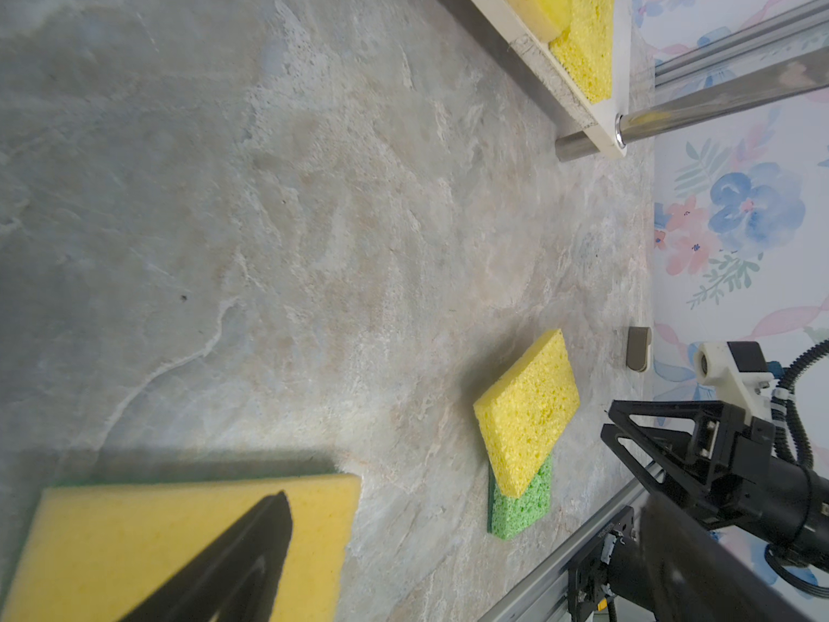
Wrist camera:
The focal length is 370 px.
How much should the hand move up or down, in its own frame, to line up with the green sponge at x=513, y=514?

Down by 19.3 centimeters

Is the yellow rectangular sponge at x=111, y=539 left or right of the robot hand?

Left

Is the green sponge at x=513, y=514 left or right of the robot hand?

Right

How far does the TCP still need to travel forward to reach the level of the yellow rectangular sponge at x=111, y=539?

1.6 centimeters

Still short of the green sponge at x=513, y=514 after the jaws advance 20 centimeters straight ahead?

Nope

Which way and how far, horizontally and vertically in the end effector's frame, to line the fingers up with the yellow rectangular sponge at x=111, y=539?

Left by 11.7 centimeters, down by 3.2 centimeters

